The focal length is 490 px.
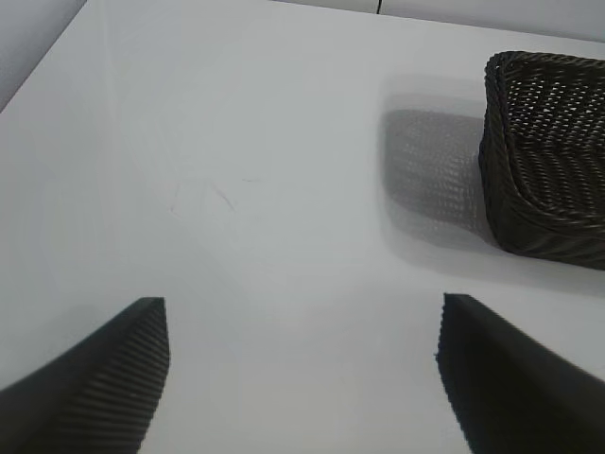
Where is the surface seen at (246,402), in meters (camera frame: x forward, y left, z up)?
(0.331, 0.042, -0.127)

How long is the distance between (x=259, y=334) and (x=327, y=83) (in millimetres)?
306

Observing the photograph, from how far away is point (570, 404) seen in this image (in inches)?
2.91

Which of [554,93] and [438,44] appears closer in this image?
[554,93]

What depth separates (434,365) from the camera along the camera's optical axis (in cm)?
36.2

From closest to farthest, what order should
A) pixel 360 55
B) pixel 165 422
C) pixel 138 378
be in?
pixel 138 378
pixel 165 422
pixel 360 55

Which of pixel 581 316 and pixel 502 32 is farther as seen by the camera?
pixel 502 32

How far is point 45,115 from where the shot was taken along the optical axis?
476 mm

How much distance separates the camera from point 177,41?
1.862 ft

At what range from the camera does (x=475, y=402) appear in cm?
10.5

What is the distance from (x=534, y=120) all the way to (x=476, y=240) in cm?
15.8

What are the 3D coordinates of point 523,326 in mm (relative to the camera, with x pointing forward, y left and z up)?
(389, -170, -89)

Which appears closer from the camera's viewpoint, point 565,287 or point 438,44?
point 565,287

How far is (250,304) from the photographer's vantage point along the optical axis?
14.83 inches

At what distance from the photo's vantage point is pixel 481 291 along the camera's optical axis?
1.329ft

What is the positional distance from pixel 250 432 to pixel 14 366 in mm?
164

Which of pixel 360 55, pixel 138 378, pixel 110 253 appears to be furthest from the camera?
pixel 360 55

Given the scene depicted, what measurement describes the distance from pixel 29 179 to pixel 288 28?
13.53 inches

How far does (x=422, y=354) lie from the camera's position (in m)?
0.366

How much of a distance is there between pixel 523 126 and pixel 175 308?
38.7 centimetres

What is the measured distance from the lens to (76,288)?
0.368 metres

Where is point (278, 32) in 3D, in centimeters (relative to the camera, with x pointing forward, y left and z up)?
(59.8, 3.6, 22.2)

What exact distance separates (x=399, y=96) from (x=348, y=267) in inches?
9.34
